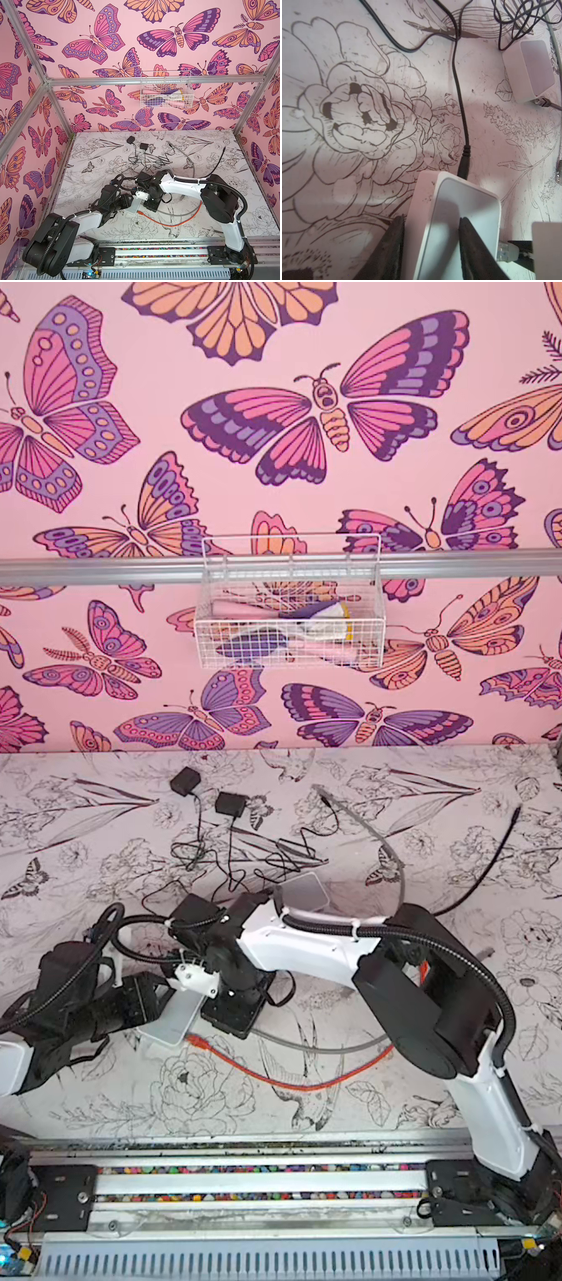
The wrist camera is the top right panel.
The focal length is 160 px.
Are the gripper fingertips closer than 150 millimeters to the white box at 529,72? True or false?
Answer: False.
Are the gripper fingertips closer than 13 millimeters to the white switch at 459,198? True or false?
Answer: False.
